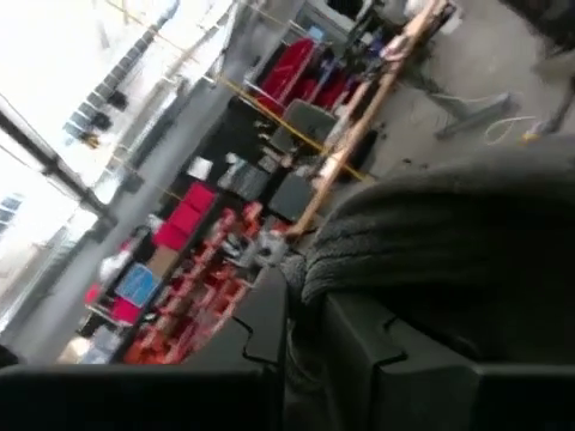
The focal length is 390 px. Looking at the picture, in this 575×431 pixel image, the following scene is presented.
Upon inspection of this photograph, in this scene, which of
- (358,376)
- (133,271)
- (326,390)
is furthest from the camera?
(133,271)

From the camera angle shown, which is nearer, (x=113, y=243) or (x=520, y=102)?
(x=520, y=102)

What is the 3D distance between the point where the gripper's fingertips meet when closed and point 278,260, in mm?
1932

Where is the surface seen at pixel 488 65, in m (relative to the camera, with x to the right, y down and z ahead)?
(1.540, -1.162, 3.087)

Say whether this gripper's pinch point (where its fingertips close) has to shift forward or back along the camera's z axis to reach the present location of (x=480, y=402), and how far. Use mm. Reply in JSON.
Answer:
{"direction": "back", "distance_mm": 73}

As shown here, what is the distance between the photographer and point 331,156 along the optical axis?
7.704ft

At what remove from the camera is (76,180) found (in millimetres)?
3116

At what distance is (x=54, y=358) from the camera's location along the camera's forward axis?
3.798 metres

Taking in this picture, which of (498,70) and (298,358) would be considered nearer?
(298,358)

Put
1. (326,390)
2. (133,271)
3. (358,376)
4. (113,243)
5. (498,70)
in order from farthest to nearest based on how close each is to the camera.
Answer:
(113,243) > (498,70) > (133,271) > (326,390) > (358,376)

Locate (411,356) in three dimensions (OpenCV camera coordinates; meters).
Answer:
(0.019, 0.022, 0.061)

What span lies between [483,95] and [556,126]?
0.944 metres

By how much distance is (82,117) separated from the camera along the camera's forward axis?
12.333 feet

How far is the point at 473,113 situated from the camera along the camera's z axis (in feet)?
8.704

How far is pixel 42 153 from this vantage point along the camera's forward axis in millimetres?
2371

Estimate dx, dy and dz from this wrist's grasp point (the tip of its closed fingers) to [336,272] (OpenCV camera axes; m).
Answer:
(0.009, -0.005, -0.016)

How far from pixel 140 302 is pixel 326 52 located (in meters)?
3.831

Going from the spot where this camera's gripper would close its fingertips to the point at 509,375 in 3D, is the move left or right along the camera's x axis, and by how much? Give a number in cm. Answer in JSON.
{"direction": "right", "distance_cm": 1.8}

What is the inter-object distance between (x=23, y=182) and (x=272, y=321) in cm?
436.5

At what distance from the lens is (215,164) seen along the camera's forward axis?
4484 mm

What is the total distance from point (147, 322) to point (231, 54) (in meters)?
3.589

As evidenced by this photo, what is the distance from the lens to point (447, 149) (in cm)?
286.7

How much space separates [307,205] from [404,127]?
6.770 ft

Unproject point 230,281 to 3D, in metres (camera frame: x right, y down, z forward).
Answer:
(-0.305, 0.350, 2.022)

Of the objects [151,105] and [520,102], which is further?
[151,105]

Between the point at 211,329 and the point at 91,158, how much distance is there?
9.429 feet

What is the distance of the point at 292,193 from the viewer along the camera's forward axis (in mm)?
2161
